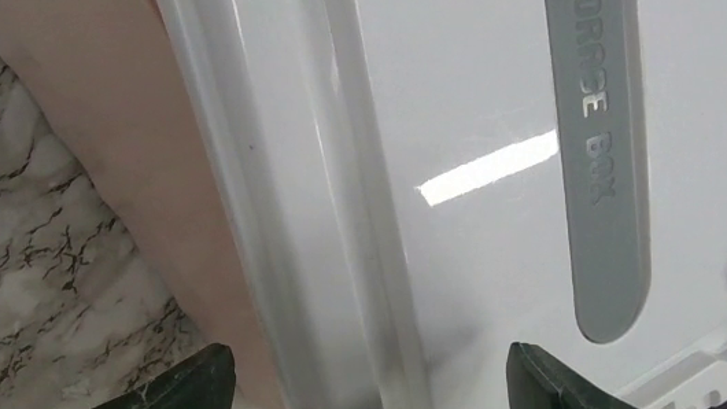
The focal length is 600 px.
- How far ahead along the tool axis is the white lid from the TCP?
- Along the gripper's pointing direction, the white lid lies ahead of the fingertips by 3.1 centimetres.
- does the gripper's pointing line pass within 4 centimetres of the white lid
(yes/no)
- No.
